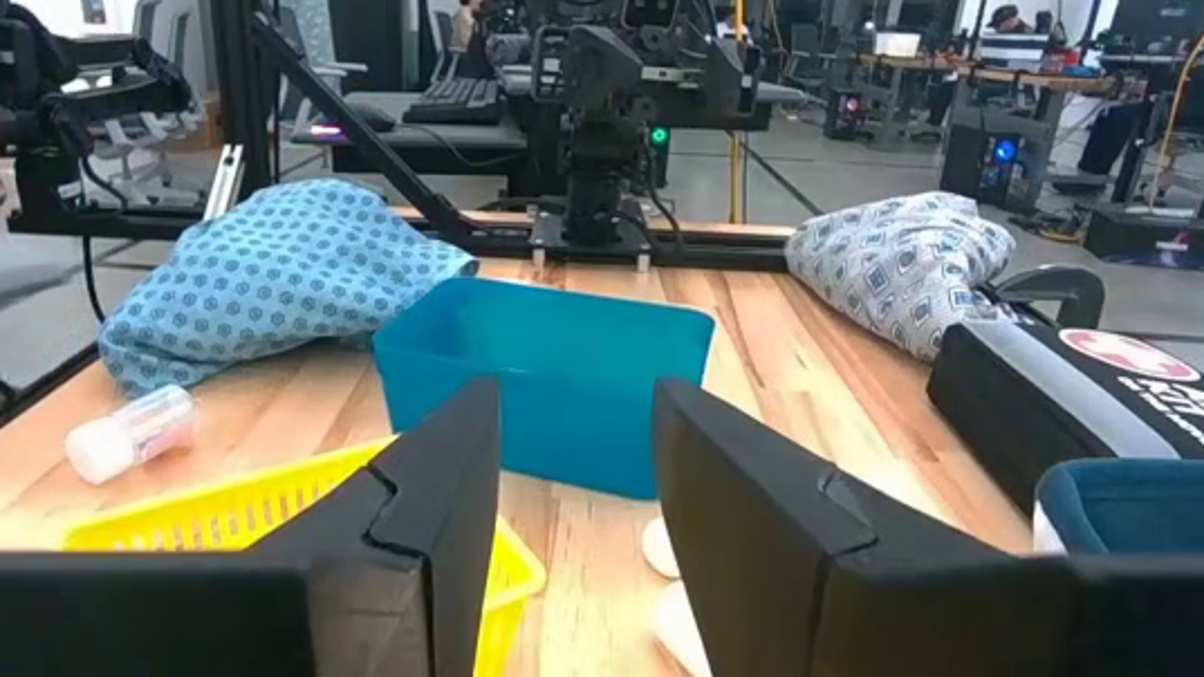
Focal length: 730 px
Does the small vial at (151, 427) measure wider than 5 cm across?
no
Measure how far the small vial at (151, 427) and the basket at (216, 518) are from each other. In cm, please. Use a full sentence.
The distance of the small vial at (151, 427) from the basket at (216, 518) is about 13 cm.
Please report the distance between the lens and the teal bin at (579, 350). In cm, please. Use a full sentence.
In camera coordinates, the teal bin at (579, 350) has a depth of 49 cm.
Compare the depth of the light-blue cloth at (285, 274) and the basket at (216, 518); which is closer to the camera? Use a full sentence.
Of the light-blue cloth at (285, 274) and the basket at (216, 518), the lower depth value goes to the basket.
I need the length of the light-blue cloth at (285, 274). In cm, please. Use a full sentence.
The real-world length of the light-blue cloth at (285, 274) comes to approximately 23 cm.
